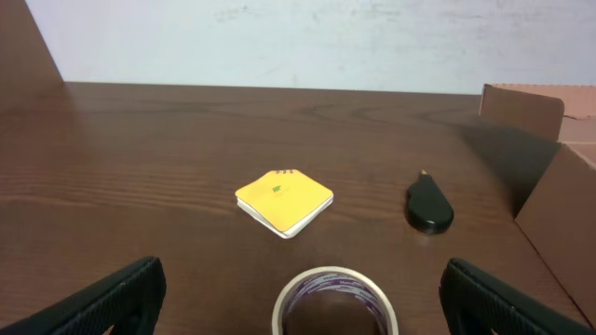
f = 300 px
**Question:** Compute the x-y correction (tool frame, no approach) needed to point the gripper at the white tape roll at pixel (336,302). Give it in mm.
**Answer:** Right by 31 millimetres and down by 141 millimetres.

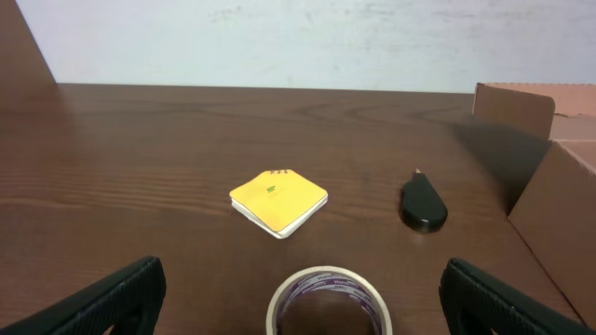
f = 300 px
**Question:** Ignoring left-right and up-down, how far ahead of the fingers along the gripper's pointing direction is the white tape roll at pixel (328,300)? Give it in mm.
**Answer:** 109 millimetres.

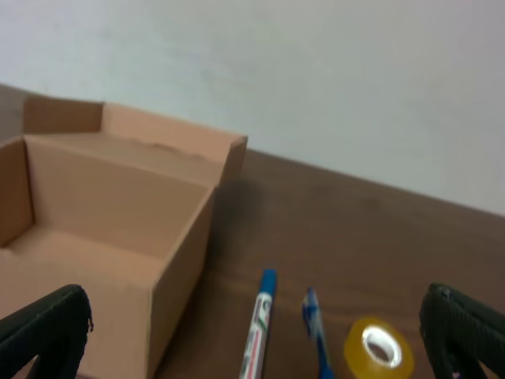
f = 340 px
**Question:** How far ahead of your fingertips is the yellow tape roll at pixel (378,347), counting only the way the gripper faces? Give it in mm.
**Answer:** 140 millimetres.

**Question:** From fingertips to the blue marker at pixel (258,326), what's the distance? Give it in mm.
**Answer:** 206 millimetres.

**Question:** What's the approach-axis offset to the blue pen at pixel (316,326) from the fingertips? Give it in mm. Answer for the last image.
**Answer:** 151 millimetres.

